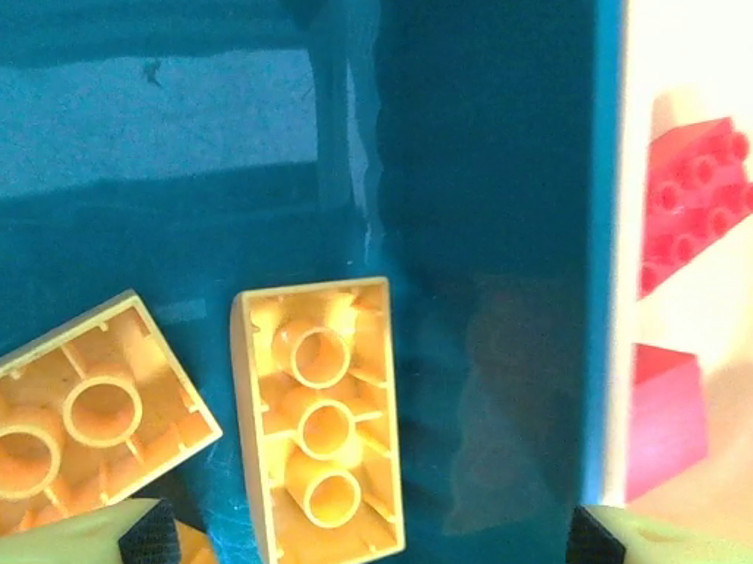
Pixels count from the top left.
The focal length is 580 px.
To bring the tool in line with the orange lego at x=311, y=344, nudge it left.
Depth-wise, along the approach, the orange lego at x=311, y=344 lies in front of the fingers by 0.040m.
